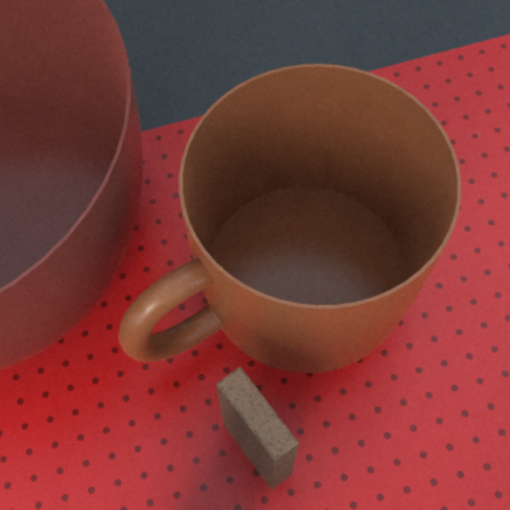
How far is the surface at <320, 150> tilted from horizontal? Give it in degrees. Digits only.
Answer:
87
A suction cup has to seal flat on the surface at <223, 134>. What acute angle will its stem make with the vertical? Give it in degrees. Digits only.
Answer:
89
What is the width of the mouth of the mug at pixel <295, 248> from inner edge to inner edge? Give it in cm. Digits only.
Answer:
8.2
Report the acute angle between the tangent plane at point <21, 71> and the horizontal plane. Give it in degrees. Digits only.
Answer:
72
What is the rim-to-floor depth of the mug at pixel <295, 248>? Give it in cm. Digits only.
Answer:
7.4
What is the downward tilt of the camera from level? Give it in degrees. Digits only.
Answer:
66
